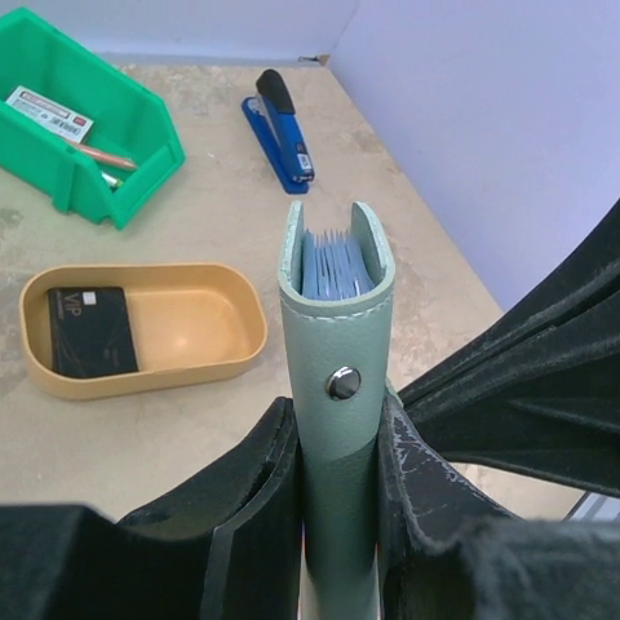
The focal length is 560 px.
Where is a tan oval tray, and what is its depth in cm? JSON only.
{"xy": [193, 302], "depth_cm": 51.6}
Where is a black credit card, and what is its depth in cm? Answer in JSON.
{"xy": [89, 317], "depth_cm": 44.0}
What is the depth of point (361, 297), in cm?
9.4
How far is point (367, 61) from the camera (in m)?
0.84
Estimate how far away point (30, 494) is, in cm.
37.9
